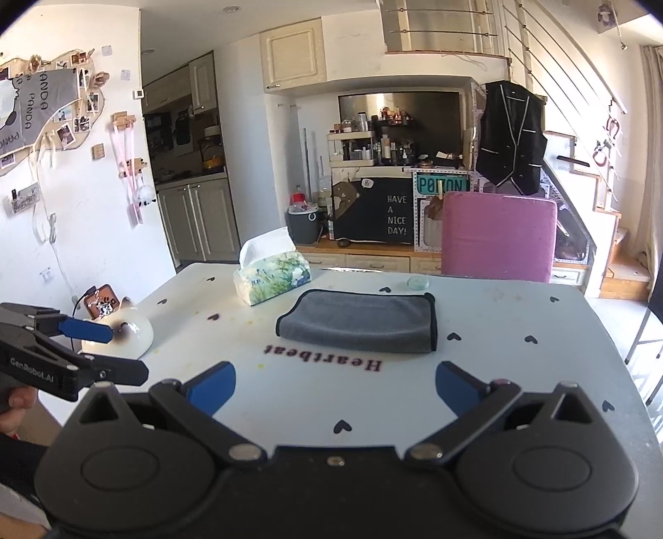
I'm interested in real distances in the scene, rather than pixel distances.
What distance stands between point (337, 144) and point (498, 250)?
4.452ft

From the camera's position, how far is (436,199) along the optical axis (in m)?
1.909

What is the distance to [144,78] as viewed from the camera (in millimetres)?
1925

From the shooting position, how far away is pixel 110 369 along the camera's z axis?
0.503ft

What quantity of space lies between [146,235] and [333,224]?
1.439m

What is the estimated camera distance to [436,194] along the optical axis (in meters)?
1.898

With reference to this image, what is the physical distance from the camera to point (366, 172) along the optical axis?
206.5 centimetres

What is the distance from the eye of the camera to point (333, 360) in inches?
20.75

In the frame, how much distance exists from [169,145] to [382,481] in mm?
3693

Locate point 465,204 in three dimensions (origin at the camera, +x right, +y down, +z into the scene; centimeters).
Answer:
(75.3, -48.9, 166.4)

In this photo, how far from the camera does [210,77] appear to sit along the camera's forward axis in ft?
6.235

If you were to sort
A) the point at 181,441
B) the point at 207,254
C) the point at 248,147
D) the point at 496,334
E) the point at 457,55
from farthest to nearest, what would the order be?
the point at 207,254, the point at 248,147, the point at 457,55, the point at 496,334, the point at 181,441

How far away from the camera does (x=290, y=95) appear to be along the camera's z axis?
210.4 cm

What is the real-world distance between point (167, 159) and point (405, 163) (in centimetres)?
260.9

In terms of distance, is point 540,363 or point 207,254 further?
point 207,254

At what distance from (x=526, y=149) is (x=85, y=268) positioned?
2386mm

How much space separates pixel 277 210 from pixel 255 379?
199.4cm

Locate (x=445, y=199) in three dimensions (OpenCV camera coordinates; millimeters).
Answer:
(658, -539, 1759)

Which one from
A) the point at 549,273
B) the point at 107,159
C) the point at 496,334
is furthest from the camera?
the point at 549,273

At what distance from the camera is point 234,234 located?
256.3 centimetres

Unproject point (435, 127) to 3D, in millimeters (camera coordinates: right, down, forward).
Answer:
(760, -1249, 2089)

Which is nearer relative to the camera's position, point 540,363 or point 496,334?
point 540,363

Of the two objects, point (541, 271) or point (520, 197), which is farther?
point (541, 271)
